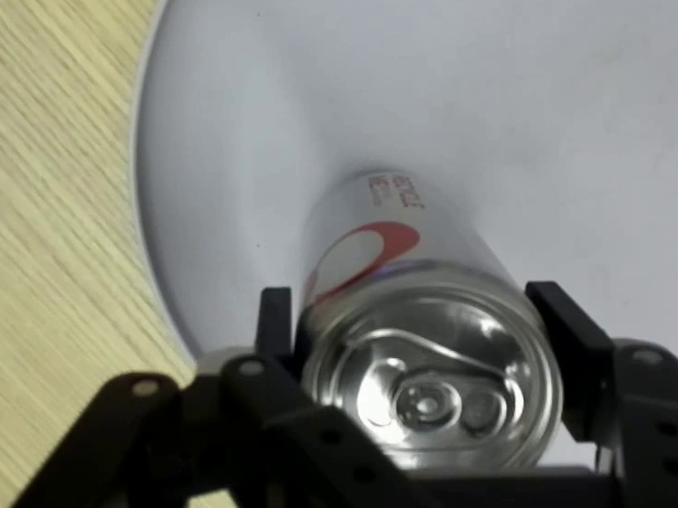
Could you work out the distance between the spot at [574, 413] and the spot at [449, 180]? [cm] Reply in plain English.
Going straight from the spot at [574, 413] to the spot at [449, 180] covers 10.8 centimeters.
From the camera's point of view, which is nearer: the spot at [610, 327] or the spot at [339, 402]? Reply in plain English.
Weighing the spot at [610, 327] against the spot at [339, 402] for camera distance, the nearer is the spot at [339, 402].
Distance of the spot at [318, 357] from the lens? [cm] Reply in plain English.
The camera sees the spot at [318, 357] at a depth of 13.9 centimeters.
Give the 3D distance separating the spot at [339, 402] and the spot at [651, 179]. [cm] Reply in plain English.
The segment joining the spot at [339, 402] and the spot at [651, 179] has a length of 15.6 centimeters.
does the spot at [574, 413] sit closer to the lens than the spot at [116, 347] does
yes
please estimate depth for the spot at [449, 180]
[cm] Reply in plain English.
Relative to the camera, the spot at [449, 180] sits at a depth of 23.4 centimeters.
